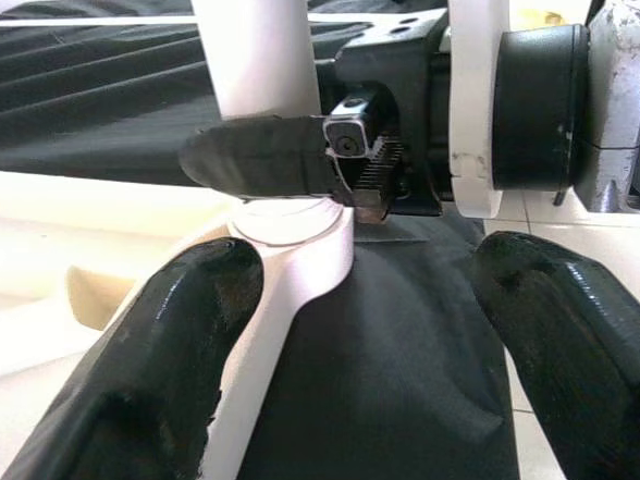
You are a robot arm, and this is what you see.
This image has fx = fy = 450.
Along the viewing direction, how far away is the point at [469, 27] in inches? about 3.7 inches
Along the viewing direction, how far away is the corner socket @ [293, 235] in inches? about 10.2 inches
Along the viewing direction, how far away is the point at [454, 348] in inches? about 10.6 inches
Along the viewing direction, how far away is the point at [508, 171] in inches? about 4.3 inches
